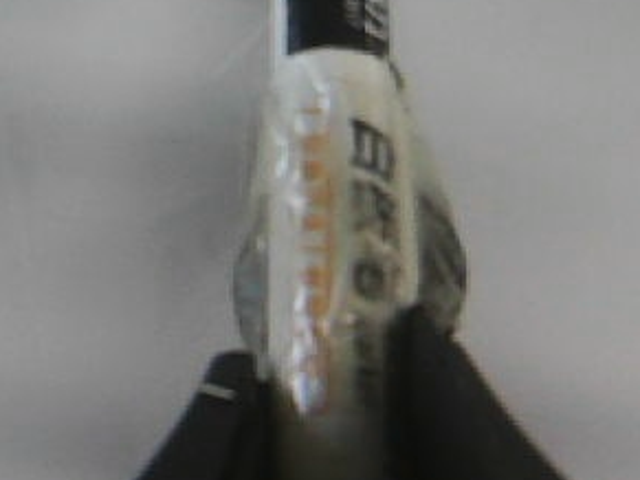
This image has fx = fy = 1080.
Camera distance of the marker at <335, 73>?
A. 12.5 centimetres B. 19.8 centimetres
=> A
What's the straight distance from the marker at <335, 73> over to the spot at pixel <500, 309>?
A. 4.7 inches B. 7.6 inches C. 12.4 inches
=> A
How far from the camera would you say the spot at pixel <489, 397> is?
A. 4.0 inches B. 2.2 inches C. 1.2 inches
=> A
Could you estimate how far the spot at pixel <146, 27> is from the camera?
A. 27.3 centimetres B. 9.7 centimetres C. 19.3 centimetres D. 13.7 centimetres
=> C
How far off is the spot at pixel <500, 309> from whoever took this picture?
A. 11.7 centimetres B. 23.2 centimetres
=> B
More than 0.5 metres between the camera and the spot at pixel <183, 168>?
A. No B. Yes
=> A
